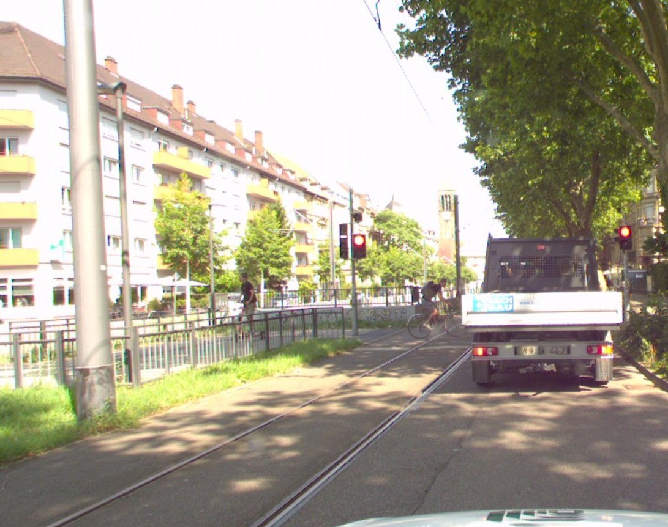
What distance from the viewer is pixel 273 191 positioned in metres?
76.0

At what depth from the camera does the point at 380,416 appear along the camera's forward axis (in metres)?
7.00

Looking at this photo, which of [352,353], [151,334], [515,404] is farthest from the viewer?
[352,353]

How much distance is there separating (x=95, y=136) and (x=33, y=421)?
3.31 m

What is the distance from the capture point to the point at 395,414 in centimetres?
727

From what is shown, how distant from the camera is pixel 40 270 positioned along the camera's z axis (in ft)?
150

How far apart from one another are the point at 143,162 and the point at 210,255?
53.0 ft

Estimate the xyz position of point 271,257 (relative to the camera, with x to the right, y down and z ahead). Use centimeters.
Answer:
(-423, -48, 5225)

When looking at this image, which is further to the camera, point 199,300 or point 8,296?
point 199,300

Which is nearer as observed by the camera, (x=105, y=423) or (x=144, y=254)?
(x=105, y=423)

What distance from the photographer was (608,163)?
2508 cm

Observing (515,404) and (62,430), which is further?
(62,430)

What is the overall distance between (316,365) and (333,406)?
423 cm

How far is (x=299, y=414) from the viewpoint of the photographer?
24.9 ft

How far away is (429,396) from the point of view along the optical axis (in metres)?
8.09

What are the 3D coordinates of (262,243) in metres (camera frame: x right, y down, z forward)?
(-4.93, -1.59, 52.36)

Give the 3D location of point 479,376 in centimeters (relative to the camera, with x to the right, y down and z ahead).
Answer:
(209, 162, 832)

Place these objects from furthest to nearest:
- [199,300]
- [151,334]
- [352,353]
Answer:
[199,300] → [352,353] → [151,334]

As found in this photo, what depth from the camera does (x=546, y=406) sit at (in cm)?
693

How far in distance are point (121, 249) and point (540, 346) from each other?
48.3m

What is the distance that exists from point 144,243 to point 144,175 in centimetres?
544

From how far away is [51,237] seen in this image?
46.5 metres

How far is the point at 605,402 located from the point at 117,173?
50.3 m
